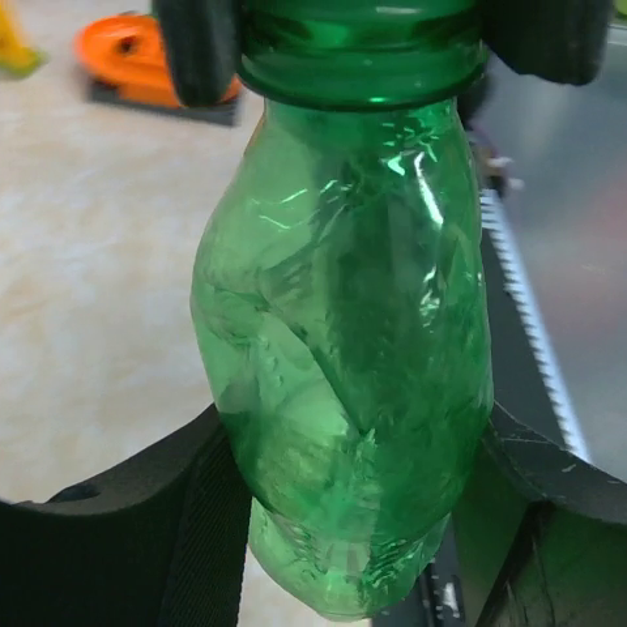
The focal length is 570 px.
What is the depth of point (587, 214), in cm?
53.2
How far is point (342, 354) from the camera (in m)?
0.087
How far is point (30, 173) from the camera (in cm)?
42.6
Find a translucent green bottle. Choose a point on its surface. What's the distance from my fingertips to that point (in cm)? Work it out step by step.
Where the fingertips would meet: at (355, 387), depth ≈ 14.9 cm
Translucent green bottle: at (340, 316), depth ≈ 8.5 cm
Ahead = object depth − fingertip depth = 8.5 − 14.9 = -6.4 cm
Right of the fingertips ≈ -0.2 cm
Down from the fingertips ≈ -1.9 cm
Straight-line distance = √(ahead² + right² + down²) = √((-6.4)² + (-0.2)² + (-1.9)²) = 6.7 cm
